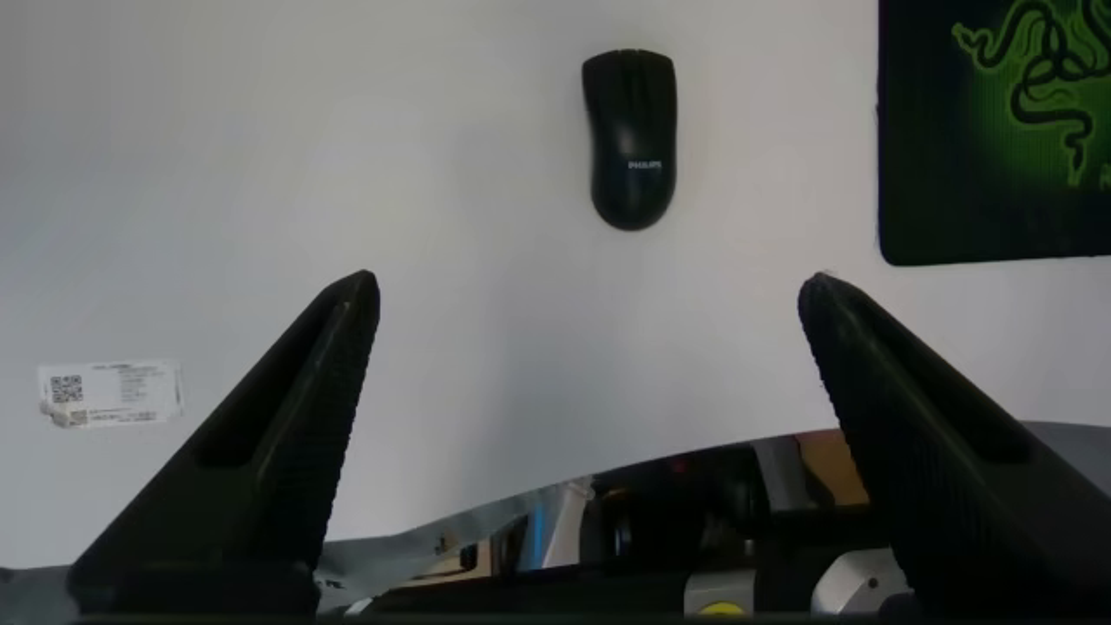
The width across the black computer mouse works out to 4.9 centimeters.
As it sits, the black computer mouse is 3.5 centimeters tall.
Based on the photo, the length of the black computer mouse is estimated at 11.1 centimeters.
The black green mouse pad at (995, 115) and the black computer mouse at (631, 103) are 28.5 centimeters apart.
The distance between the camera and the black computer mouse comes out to 33.7 centimeters.
